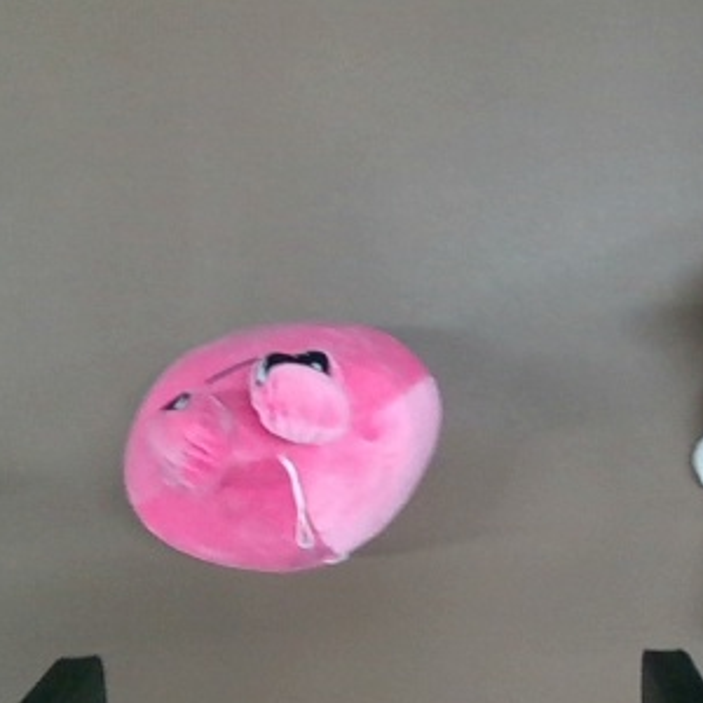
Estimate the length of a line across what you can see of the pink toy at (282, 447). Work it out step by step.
Actual size ≈ 14.0 cm
Opposite edges: (282, 326), (282, 570)
Size in pixels = 570 - 326 = 244 px
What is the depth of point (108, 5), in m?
0.619
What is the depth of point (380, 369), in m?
0.515
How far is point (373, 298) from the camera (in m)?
0.623
